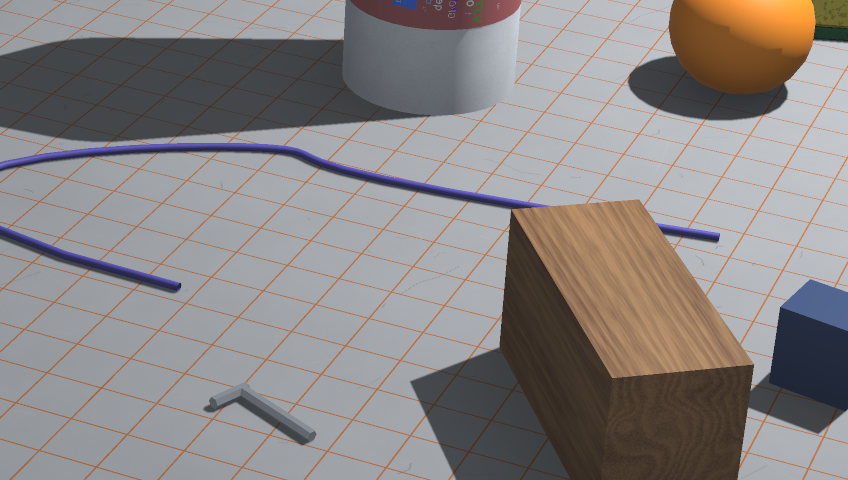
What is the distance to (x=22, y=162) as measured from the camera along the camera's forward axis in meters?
0.99

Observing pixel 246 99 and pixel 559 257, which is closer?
pixel 559 257

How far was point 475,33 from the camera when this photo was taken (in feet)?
3.41

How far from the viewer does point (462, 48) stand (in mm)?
1039

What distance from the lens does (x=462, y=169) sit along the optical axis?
1010mm

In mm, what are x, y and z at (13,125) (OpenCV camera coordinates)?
(-170, -47, 1021)

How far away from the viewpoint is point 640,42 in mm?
1130

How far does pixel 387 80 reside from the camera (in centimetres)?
104.9

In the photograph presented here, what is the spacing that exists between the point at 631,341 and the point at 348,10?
0.31 metres

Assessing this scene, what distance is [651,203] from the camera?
0.99 metres

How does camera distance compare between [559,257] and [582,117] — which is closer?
[559,257]

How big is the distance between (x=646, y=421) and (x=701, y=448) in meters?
0.02

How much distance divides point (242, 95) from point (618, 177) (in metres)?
0.17

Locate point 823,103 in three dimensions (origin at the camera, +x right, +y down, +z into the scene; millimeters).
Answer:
(176, -60, 1084)

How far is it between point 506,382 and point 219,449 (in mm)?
110

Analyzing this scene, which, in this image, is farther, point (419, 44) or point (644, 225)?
point (419, 44)

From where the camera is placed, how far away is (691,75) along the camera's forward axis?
3.548ft
